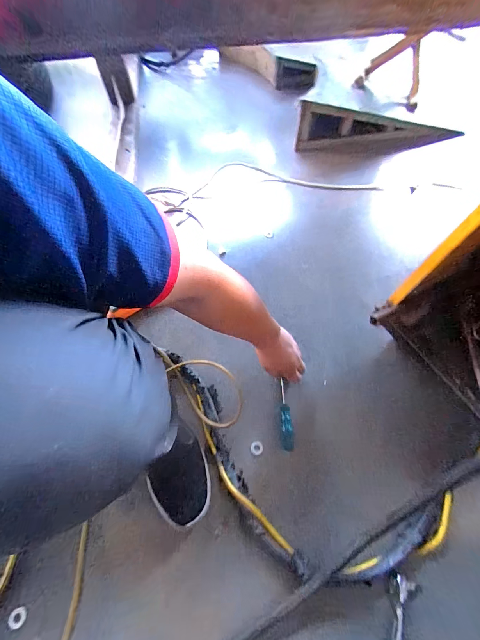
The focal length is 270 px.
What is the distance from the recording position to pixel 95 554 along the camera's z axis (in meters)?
0.47

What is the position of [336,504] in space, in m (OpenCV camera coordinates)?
(0.167, 0.320, 0.474)

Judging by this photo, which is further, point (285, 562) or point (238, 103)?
point (238, 103)

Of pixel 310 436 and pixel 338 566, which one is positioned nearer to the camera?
pixel 338 566

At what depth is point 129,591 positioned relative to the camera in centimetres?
45.4

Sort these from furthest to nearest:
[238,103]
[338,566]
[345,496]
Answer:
[238,103] → [345,496] → [338,566]

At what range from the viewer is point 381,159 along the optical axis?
104.8cm

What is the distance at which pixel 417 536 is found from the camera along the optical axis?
463 mm

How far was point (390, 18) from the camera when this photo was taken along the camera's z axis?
20.29 inches

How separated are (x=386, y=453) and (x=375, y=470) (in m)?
0.04

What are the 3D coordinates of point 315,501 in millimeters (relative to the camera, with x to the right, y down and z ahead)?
(134, 321, 485)

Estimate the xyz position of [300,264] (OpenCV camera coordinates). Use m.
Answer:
(0.172, -0.158, 0.774)

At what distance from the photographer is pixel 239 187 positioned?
92.8cm

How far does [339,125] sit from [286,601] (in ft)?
4.21

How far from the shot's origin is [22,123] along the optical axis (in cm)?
13.2

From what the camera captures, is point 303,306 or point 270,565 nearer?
point 270,565

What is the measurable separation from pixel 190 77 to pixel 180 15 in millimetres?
1141

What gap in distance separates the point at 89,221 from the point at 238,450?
1.653ft

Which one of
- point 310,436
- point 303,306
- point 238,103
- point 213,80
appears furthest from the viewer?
point 213,80

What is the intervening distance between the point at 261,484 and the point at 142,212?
50.6cm

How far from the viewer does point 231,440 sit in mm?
560

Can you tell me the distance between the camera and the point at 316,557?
1.436ft

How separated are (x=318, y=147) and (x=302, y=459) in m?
1.04
